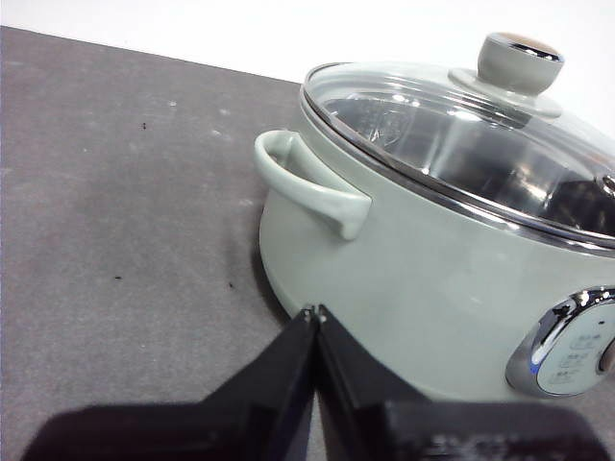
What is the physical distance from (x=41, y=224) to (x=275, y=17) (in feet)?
1.761

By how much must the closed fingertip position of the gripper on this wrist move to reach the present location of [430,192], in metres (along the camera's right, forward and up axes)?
(0.051, 0.059, 0.044)

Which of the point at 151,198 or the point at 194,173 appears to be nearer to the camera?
the point at 151,198

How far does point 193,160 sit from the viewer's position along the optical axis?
44.1cm

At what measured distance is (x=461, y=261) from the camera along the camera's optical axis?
0.196 m

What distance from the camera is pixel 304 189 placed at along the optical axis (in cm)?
20.6

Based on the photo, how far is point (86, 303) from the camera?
0.876 feet

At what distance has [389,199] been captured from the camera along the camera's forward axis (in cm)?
20.3

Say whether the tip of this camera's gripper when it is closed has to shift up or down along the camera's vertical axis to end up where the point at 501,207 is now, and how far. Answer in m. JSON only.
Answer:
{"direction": "up", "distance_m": 0.037}

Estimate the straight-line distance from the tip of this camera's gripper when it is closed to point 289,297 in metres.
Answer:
0.138

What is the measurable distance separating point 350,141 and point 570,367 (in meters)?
0.156

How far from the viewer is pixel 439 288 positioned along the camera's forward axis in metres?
0.205

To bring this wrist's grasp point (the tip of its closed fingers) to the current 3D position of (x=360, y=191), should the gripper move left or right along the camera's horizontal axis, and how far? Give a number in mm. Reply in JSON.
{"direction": "right", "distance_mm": 23}

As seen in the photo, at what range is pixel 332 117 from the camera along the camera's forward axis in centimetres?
23.7

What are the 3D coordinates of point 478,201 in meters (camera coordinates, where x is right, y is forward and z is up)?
(0.070, 0.188, 0.013)

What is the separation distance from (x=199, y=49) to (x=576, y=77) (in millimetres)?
740

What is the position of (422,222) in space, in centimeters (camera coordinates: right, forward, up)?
(4.9, 19.8, 0.4)

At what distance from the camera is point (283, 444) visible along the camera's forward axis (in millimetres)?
82

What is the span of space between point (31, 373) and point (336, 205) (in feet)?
0.584

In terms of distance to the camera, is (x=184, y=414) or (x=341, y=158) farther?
(x=341, y=158)

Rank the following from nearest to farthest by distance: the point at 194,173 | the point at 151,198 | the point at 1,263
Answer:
1. the point at 1,263
2. the point at 151,198
3. the point at 194,173

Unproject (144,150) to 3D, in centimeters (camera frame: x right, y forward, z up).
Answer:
(-16.9, 43.5, 8.0)

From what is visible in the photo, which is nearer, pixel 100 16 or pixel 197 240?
pixel 197 240

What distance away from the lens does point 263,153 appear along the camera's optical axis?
22.2cm

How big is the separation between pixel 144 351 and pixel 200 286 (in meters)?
0.062

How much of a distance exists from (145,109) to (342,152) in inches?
14.63

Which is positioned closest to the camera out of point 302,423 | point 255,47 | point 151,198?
point 302,423
